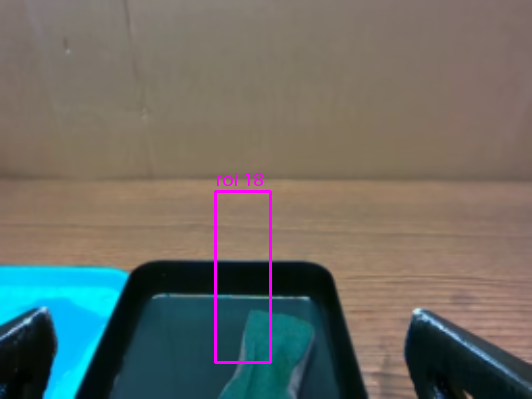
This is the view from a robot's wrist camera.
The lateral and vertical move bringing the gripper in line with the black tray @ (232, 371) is 0 in to the right and 7 in down.
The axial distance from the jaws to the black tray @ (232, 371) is 5 in.
